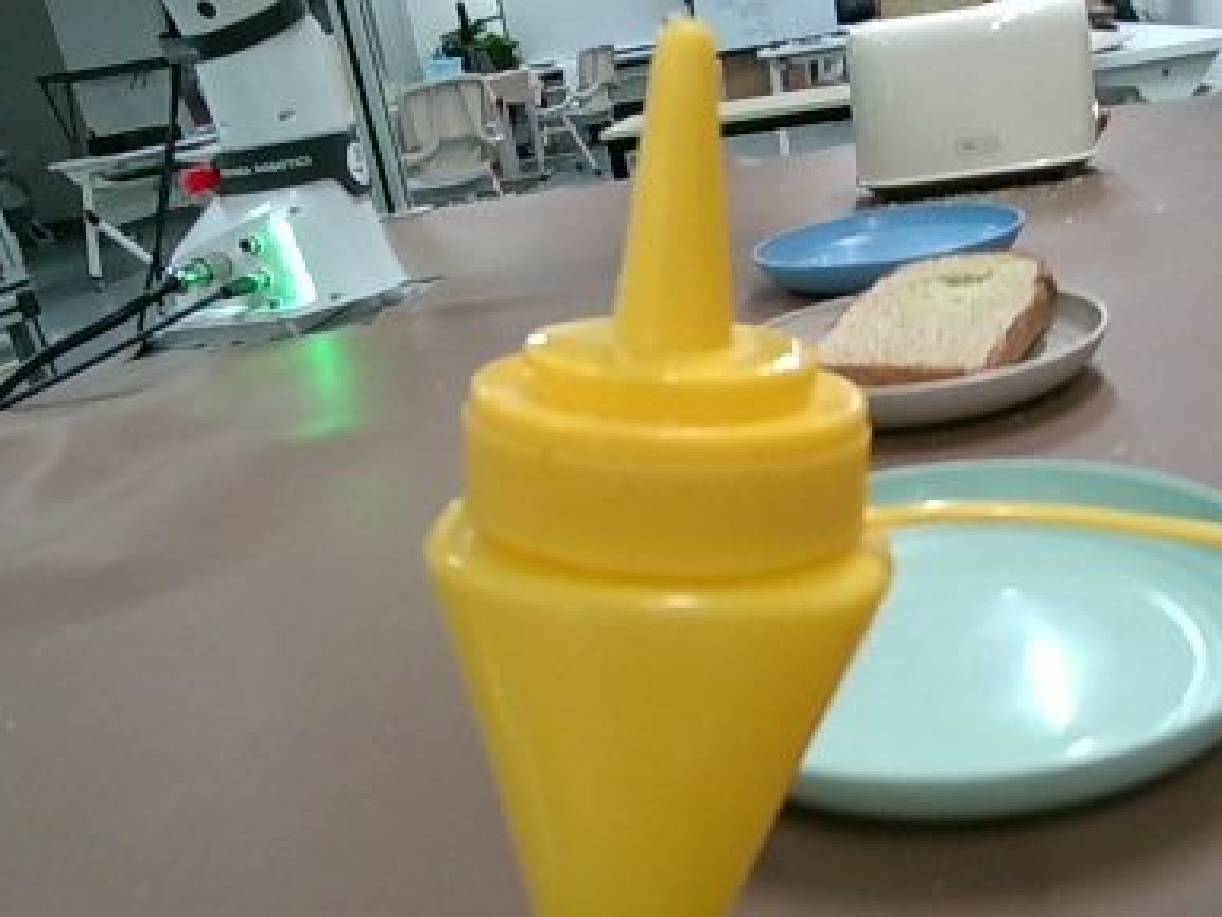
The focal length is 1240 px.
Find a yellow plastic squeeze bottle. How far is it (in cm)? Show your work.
Pixel: (660, 568)
Edges: (432, 579), (819, 717)
Size in pixels = √((819 - 432)² + (717 - 579)²) = 411 px
True size ≈ 3.7 cm
Depth = focal length × true size / size in pixels = 1240 × 3.7 / 411 = 11.2 cm
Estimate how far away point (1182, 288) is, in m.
0.736
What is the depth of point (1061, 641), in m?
0.366
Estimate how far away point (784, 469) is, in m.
0.104
